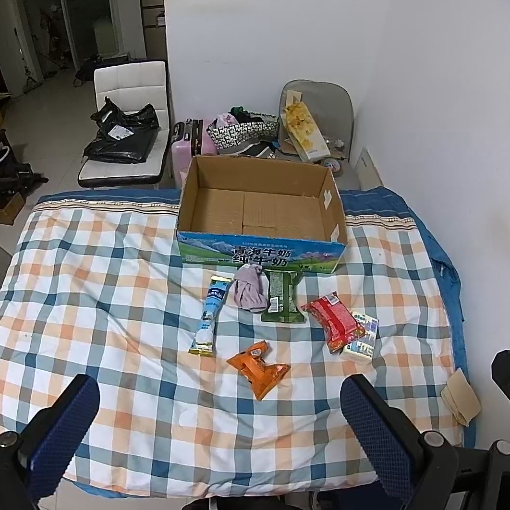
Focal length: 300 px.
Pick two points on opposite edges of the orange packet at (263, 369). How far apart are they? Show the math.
Actual size: about 8.8 cm
Endpoints: (246, 348), (276, 386)
Size in pixels = sqrt((276 - 246)^2 + (386 - 348)^2) = 48 px
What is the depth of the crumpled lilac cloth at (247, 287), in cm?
61.2
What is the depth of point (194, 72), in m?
1.17
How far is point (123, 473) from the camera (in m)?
0.42
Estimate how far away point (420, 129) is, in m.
0.73
